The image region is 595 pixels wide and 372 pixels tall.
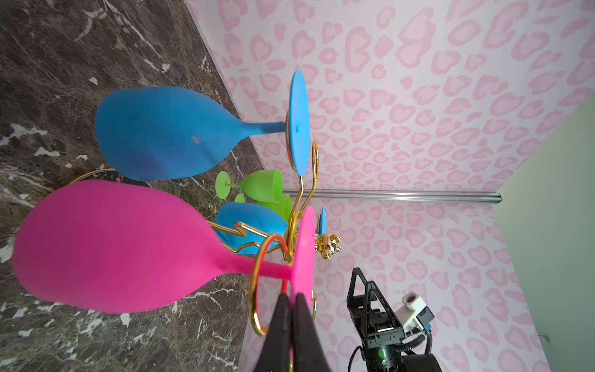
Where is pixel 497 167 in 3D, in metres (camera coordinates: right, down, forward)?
(0.759, -0.064, 0.756)

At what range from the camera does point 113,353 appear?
0.318m

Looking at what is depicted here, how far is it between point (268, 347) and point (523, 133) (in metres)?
0.947

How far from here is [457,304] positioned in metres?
0.730

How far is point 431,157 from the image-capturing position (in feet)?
2.521

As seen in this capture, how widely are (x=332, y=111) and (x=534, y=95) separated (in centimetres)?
52.1

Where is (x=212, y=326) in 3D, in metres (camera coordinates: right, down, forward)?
(-0.205, 0.350, 0.554)

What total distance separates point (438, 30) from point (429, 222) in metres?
0.678

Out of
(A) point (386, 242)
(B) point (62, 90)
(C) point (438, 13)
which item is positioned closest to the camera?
(B) point (62, 90)

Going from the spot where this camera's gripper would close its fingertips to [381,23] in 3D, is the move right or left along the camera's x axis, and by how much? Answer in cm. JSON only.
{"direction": "right", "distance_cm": 20.9}

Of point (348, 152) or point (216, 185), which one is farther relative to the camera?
point (348, 152)

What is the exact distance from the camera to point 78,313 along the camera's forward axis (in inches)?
10.87

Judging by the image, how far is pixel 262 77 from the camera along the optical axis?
606mm

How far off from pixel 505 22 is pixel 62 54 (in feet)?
2.561

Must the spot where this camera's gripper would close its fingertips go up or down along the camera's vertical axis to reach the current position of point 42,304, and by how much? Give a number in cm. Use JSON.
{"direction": "down", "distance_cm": 8.0}

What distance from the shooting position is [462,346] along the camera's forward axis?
67.4 centimetres

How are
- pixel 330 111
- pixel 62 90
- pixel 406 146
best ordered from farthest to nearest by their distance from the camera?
pixel 406 146
pixel 330 111
pixel 62 90

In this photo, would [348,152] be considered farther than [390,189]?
No

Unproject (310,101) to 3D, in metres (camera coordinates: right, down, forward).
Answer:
(0.066, -0.245, 0.646)

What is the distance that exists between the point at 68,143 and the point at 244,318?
0.687 metres

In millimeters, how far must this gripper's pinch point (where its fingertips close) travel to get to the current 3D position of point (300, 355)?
33

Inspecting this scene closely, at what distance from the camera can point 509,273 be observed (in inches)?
29.15

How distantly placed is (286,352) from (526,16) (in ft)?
2.348

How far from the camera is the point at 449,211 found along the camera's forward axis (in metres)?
0.881

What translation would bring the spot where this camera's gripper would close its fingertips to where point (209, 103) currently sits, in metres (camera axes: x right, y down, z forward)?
(-0.084, -0.133, 0.126)

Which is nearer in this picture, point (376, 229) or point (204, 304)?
point (204, 304)

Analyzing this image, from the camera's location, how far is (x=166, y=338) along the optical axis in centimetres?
41.3
